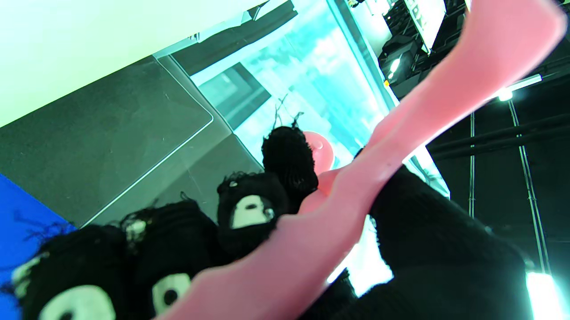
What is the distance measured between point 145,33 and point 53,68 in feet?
0.409

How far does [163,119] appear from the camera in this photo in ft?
1.531

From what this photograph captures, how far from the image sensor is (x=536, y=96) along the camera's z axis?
2838 millimetres

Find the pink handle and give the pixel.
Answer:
(356, 190)

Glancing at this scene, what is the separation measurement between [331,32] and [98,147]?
0.838 m

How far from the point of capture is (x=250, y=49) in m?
0.682

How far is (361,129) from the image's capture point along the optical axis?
87.9cm

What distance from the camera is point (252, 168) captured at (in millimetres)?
541

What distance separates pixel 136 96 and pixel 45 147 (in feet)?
0.530

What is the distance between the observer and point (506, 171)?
8.295 ft

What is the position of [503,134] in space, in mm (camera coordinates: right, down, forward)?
(2592, -340, 2751)

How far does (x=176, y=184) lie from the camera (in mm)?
443

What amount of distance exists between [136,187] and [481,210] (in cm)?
313.2

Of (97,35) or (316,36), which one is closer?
(97,35)

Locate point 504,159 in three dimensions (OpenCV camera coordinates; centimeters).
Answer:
(247.6, -5.1, 261.2)

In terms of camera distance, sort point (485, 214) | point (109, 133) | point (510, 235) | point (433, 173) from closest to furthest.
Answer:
point (109, 133) → point (433, 173) → point (510, 235) → point (485, 214)

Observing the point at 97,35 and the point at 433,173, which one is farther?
the point at 433,173

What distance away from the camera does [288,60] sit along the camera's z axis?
0.768 metres
